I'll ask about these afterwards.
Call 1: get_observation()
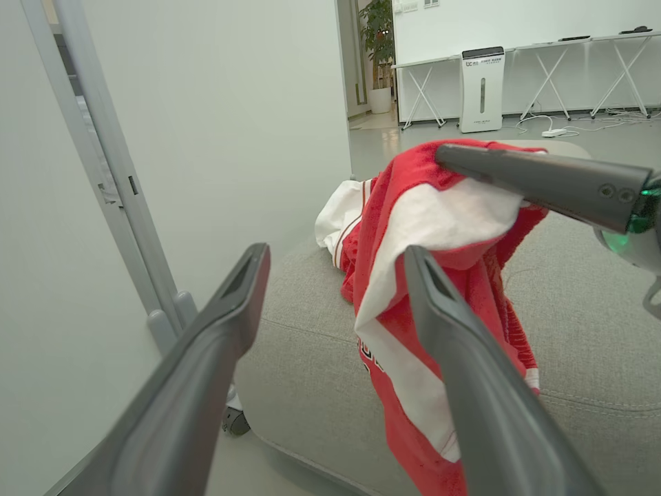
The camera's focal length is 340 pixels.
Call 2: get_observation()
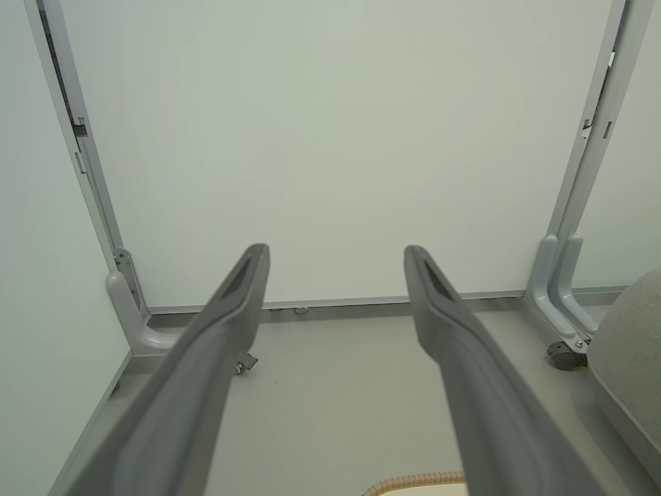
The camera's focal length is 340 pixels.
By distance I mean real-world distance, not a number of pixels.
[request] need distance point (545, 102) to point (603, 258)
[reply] 44.5 centimeters
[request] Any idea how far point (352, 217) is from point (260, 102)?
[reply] 28.7 centimeters
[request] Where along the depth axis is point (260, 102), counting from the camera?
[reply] 59.6 centimeters
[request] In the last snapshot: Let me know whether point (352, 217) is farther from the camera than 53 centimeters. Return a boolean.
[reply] true
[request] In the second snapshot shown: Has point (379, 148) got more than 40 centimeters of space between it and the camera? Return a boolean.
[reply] true
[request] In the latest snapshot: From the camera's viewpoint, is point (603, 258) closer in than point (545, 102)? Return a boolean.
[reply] false
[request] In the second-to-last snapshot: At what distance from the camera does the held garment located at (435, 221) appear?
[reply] 14.1 centimeters
